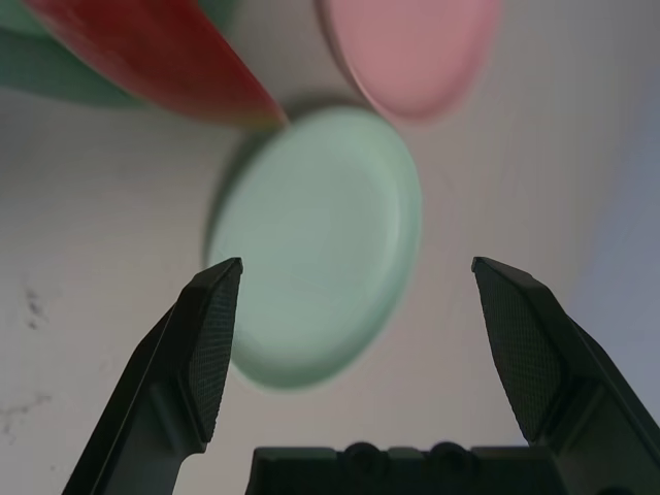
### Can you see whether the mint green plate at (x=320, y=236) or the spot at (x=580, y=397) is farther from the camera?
the mint green plate at (x=320, y=236)

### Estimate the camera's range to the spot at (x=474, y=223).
approximately 0.410 metres

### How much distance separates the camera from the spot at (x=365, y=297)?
approximately 0.331 metres

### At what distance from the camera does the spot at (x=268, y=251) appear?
approximately 0.257 metres

